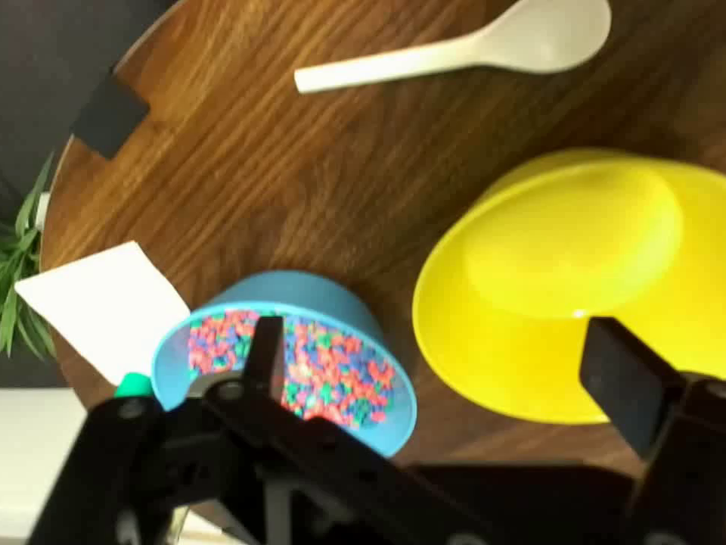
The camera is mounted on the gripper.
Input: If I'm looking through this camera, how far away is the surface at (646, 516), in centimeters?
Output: 7.5 cm
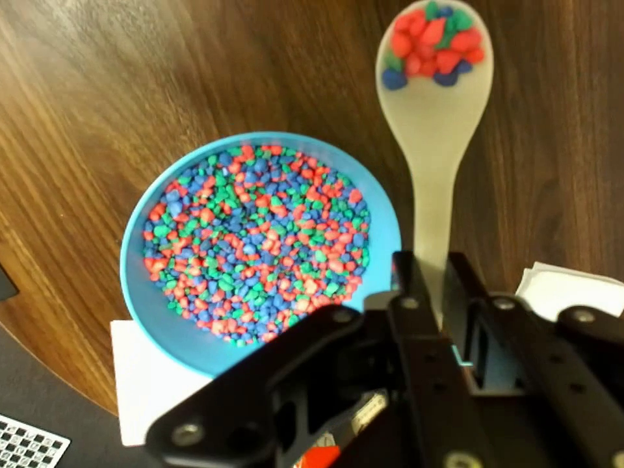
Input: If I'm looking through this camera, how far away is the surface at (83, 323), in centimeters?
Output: 36.6 cm
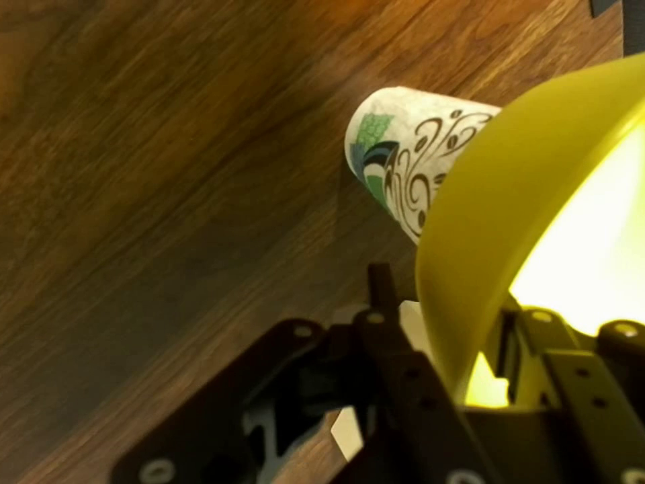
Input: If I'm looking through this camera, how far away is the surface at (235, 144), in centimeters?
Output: 25.5 cm
